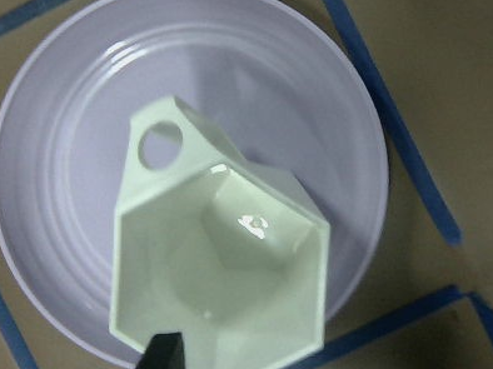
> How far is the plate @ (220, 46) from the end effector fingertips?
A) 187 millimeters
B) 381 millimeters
A
